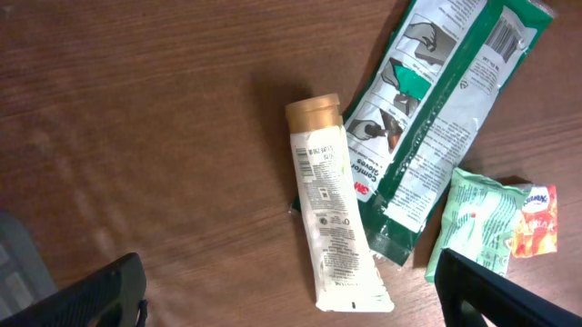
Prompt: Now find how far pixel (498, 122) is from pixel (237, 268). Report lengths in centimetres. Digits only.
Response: 32.1

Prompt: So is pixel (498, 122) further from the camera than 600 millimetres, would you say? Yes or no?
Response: no

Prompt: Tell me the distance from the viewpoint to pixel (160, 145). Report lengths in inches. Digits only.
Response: 10.6

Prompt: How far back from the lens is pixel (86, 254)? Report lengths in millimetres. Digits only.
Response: 268

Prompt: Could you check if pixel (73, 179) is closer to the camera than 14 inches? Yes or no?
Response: yes

